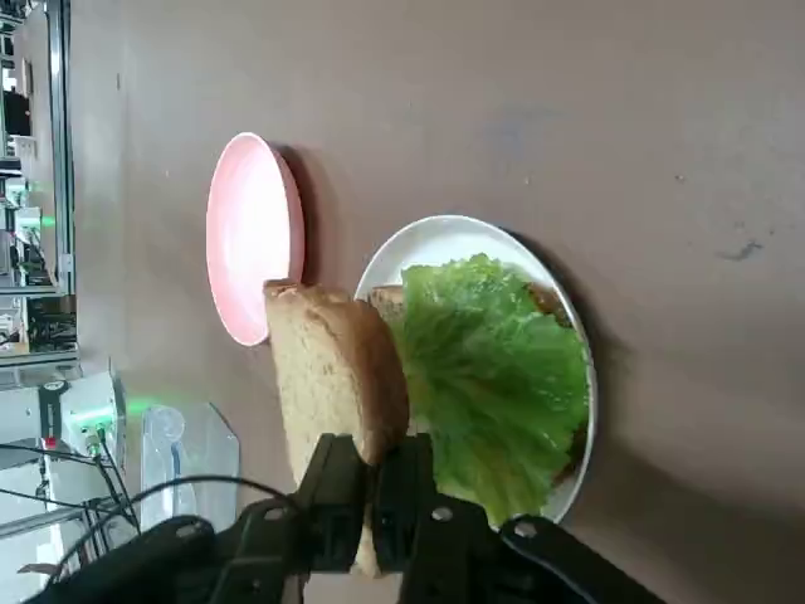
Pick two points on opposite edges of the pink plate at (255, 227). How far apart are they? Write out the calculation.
Real span ≈ 19.0 cm
Edge pixels: (255, 135), (255, 344)
Span in the image = 344 − 135 = 209 px
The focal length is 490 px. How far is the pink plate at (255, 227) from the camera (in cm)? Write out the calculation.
Distance = focal length × real span ÷ span in the image = 490 × 19.0 ÷ 209 = 44.5 cm
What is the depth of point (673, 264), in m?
0.195
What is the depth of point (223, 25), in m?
0.542
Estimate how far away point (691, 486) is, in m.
0.194
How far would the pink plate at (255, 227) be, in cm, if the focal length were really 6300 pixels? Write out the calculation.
Distance = focal length × real span ÷ span in the image = 6300 × 19.0 ÷ 209 = 572.7 cm
